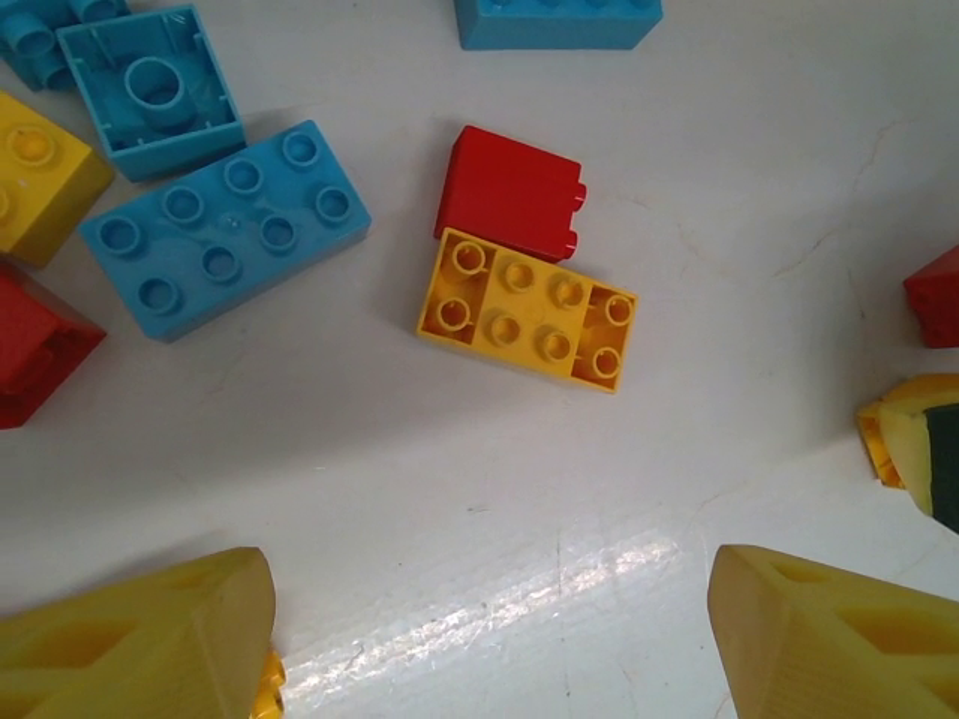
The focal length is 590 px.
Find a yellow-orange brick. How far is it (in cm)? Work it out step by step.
Pixel: (514, 307)
Edge pixels: (431, 281), (627, 339)
Size in the image = √((627 − 431)² + (339 − 281)²) = 204 px
True size ≈ 6.2 cm
Depth = focal length × true size ÷ size in the image = 590 × 6.2 ÷ 204 = 17.9 cm
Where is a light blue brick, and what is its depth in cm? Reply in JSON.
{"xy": [490, 23], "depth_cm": 17.5}
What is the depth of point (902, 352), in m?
0.237
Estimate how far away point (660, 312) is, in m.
0.205
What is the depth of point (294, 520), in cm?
16.7
